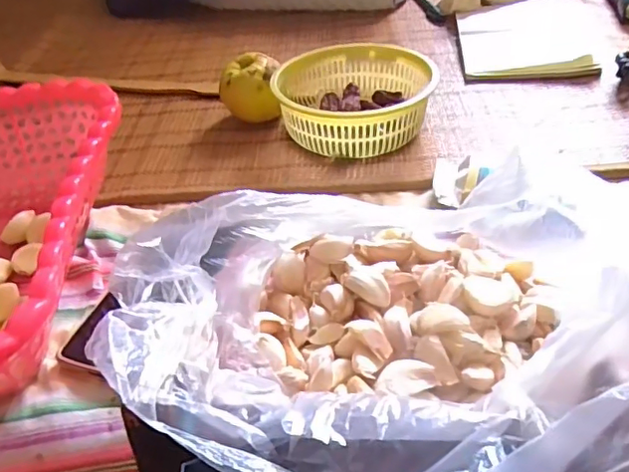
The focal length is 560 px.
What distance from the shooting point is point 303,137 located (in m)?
0.528

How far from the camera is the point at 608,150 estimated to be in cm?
48.8

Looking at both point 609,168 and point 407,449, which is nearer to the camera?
point 407,449

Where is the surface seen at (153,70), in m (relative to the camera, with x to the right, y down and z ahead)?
(-0.206, -0.212, 0.712)

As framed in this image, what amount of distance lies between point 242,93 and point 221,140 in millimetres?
52

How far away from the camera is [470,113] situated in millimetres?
564

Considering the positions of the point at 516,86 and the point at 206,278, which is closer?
the point at 206,278

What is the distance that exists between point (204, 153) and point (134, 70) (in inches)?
10.08

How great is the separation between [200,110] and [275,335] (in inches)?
13.52

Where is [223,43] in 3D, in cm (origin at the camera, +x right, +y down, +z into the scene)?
(-12.6, -26.6, 77.0)

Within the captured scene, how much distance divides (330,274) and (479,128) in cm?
24.7

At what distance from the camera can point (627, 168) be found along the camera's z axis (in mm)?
467

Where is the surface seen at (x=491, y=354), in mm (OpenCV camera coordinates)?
(104, 69, 333)

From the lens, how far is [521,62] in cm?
63.1

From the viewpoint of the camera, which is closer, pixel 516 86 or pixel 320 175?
pixel 320 175

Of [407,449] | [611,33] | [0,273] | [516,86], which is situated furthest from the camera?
[611,33]

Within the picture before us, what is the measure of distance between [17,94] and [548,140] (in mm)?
471

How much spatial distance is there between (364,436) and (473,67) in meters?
0.510

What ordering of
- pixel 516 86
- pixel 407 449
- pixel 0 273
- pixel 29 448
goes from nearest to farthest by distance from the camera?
pixel 407 449 → pixel 29 448 → pixel 0 273 → pixel 516 86

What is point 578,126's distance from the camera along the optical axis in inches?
20.52

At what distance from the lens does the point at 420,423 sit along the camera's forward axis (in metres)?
0.225

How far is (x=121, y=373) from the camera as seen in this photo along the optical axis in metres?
0.235

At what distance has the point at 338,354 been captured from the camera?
1.126 feet
